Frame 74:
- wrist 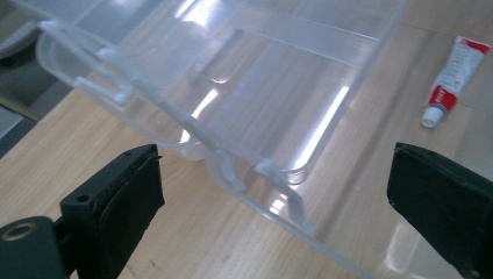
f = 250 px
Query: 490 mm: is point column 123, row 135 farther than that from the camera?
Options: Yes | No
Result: No
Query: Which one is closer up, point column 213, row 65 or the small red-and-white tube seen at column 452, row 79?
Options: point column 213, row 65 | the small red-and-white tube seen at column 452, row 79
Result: the small red-and-white tube seen at column 452, row 79
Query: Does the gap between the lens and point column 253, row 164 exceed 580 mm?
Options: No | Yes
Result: No
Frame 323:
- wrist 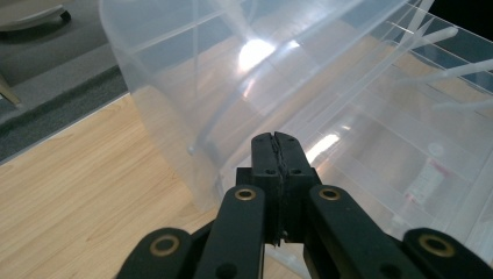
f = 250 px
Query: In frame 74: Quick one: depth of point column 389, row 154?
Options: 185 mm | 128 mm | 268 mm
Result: 268 mm
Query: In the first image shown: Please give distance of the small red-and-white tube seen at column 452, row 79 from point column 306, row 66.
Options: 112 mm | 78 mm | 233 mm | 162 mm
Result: 162 mm
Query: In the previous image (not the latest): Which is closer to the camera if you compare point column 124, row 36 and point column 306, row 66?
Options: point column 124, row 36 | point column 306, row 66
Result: point column 306, row 66
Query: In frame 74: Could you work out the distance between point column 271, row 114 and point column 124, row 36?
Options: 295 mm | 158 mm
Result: 295 mm
